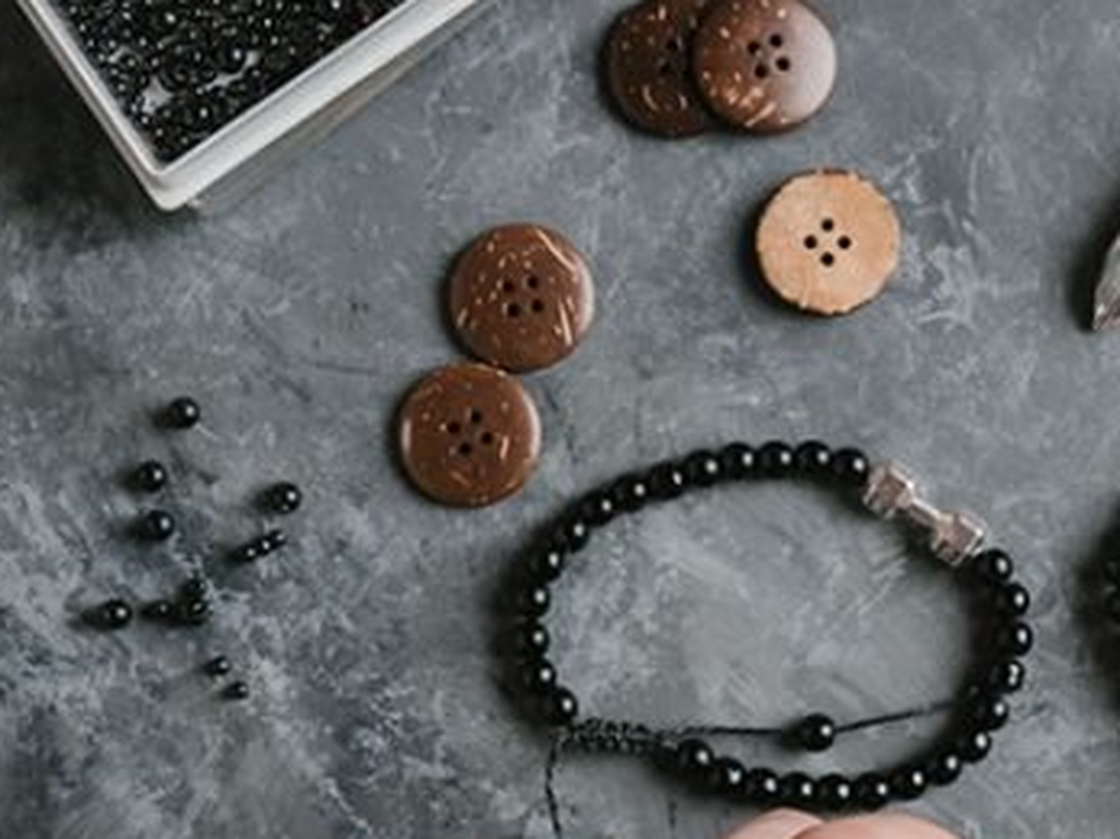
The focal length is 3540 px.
Please report the distance between the lens and the black beaded bracelet at (814, 727). [millimeters] -> About 530 mm.
How much distance separates the camera from the surface at (166, 695) in millimeters? -> About 535 mm.
What's the depth of the surface at (185, 682) in this frame in millimeters? -> About 535 mm.
distance from camera to the surface at (1050, 569) in millimeters? -> About 536 mm.
If I'm looking through this camera, how far away is the surface at (72, 392) in millimeters? -> About 537 mm.
How far is the black beaded bracelet at (814, 727) away from the surface at (72, 392) in millimeters? -> About 124 mm.
Could you work out the distance between the surface at (166, 695) and the surface at (1050, 569) in millimeters? -> About 135 mm.
